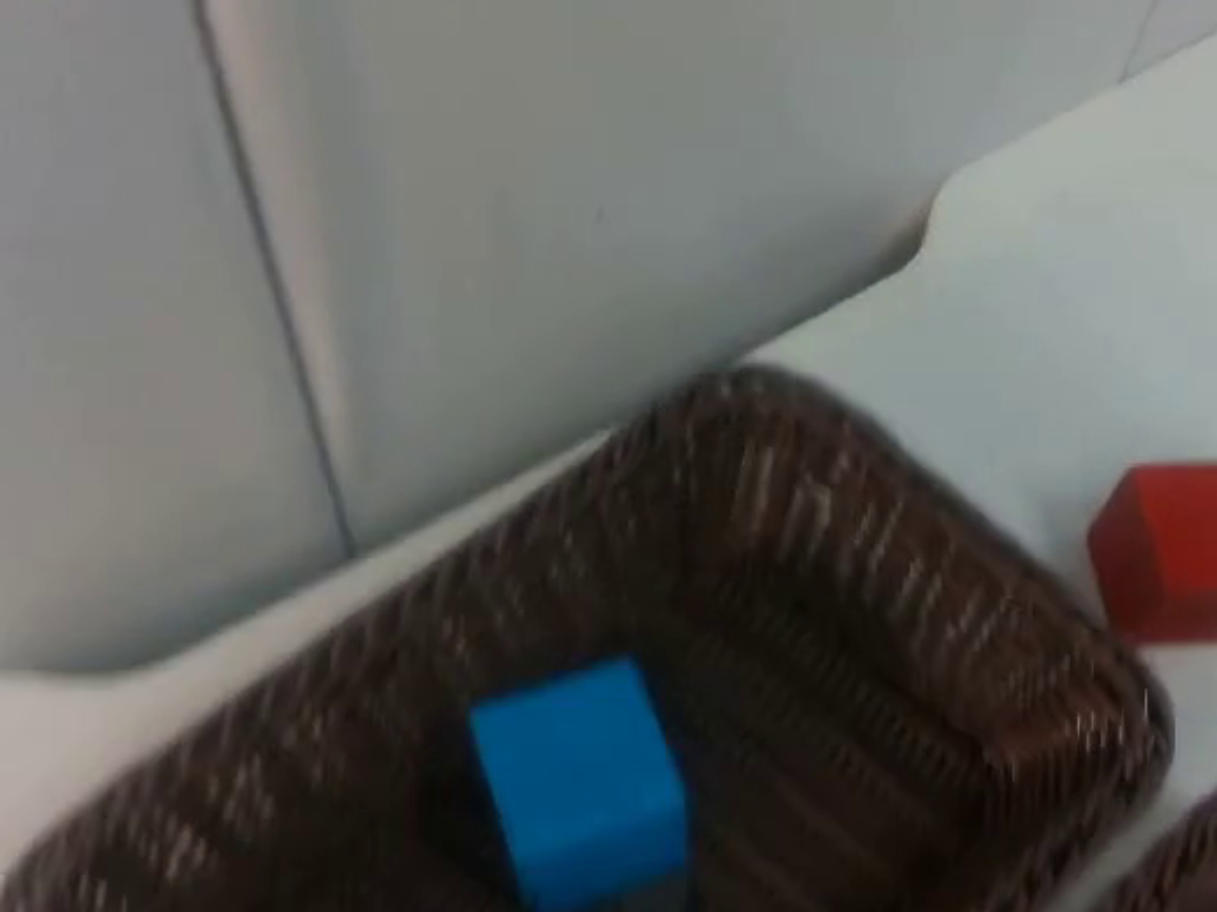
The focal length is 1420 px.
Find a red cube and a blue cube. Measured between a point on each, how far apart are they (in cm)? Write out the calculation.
Red cube: at (1192, 552), depth ≈ 47.2 cm
Blue cube: at (571, 750), depth ≈ 39.1 cm
Gap in the image plane ≈ 20.3 cm
Depth gap = 47.2 - 39.1 = 8.1 cm
Distance = √(gap in the image plane² + depth gap²) = √(20.3² + 8.1²) = 21.9 cm
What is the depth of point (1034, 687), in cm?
44.5
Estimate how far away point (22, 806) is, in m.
0.44
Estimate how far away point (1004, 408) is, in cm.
55.2
